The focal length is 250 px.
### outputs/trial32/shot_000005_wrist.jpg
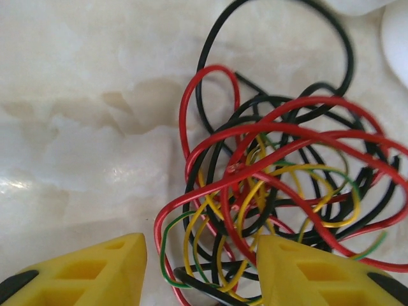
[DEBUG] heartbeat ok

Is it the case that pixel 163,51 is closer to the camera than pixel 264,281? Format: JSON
{"answer": false}
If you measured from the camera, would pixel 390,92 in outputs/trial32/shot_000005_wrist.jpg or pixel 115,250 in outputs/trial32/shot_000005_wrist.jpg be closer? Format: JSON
{"answer": "pixel 115,250 in outputs/trial32/shot_000005_wrist.jpg"}
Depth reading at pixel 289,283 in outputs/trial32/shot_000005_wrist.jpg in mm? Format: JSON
{"answer_mm": 63}
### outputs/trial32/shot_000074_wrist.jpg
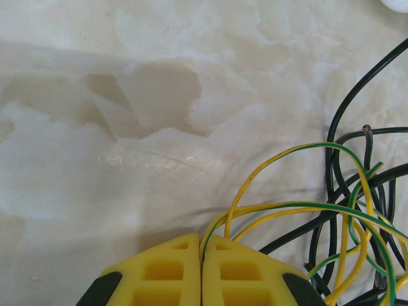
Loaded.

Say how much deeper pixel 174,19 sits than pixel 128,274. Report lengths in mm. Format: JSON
{"answer_mm": 25}
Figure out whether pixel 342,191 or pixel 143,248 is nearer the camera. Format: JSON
{"answer": "pixel 143,248"}
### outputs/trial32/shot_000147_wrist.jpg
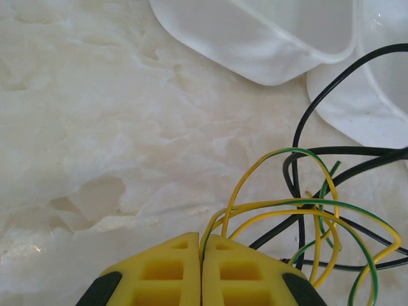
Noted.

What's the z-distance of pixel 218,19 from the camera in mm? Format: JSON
{"answer_mm": 154}
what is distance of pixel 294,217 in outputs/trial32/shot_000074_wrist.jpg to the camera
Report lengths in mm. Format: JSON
{"answer_mm": 122}
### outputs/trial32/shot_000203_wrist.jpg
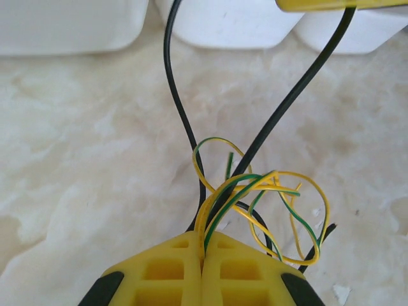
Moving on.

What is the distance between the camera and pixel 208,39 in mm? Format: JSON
{"answer_mm": 226}
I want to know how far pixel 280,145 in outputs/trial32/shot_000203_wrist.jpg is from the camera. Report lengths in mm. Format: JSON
{"answer_mm": 217}
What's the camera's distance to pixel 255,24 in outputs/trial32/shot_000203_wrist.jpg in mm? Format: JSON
{"answer_mm": 219}
